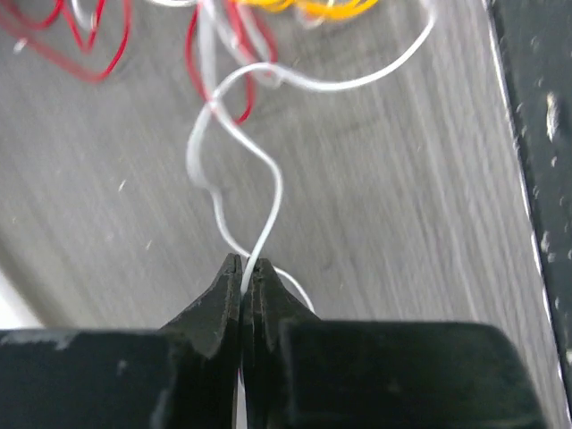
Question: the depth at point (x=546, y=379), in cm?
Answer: roughly 18.9 cm

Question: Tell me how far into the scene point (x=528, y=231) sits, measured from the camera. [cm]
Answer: roughly 16.5 cm

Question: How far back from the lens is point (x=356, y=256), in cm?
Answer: roughly 18.3 cm

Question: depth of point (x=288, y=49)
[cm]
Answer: roughly 15.5 cm

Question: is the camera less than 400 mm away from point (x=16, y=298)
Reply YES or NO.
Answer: YES

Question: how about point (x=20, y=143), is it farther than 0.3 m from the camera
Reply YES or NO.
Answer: NO

